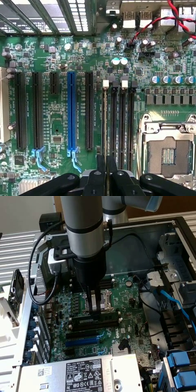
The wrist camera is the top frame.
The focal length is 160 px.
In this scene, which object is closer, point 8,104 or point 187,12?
point 187,12

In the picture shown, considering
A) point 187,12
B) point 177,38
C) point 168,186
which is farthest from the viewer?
point 177,38

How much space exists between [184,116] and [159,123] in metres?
0.032

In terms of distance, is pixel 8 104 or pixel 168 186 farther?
pixel 8 104

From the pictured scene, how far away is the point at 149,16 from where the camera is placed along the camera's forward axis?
6.80 inches

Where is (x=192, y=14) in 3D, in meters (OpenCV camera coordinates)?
(0.092, -0.082, 0.160)

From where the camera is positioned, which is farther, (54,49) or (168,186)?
(54,49)

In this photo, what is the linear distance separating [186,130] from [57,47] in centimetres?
18.2

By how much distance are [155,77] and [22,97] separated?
0.157 metres

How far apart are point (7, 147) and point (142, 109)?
0.172m

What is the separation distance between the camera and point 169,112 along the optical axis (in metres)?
0.195

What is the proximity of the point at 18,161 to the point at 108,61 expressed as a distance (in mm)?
165

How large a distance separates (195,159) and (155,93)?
0.095 meters

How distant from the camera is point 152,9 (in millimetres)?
166

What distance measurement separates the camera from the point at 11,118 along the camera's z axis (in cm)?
19.1

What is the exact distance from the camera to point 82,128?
0.195 meters

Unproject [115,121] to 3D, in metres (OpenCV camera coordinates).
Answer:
(0.021, 0.029, 0.193)

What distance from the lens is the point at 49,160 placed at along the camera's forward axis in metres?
0.196

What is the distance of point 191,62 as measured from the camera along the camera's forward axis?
19.2cm

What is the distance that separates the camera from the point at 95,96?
193mm

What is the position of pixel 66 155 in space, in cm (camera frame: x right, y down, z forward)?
(-3.9, 7.0, 19.6)

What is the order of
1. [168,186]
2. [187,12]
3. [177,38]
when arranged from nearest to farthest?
[168,186] → [187,12] → [177,38]

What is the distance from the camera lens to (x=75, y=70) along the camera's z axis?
0.628ft
